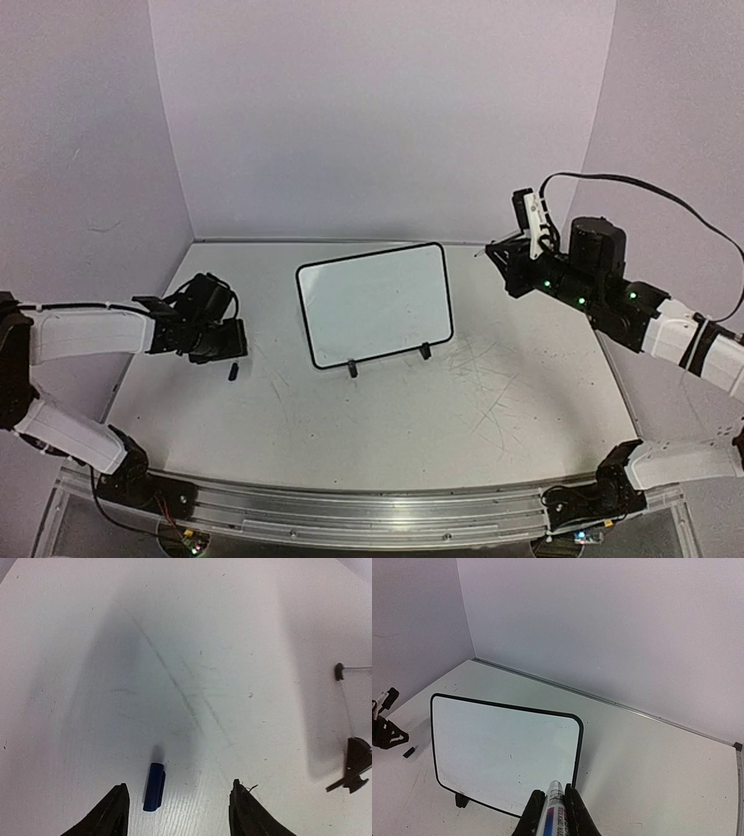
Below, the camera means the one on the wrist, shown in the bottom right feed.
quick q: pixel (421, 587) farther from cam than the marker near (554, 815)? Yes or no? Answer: yes
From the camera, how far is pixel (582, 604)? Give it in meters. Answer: 0.50 meters
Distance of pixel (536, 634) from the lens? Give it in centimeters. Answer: 65 centimeters
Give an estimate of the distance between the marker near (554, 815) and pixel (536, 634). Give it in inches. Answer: 25 inches
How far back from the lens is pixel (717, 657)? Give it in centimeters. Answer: 37 centimeters
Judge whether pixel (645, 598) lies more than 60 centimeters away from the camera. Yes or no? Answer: no
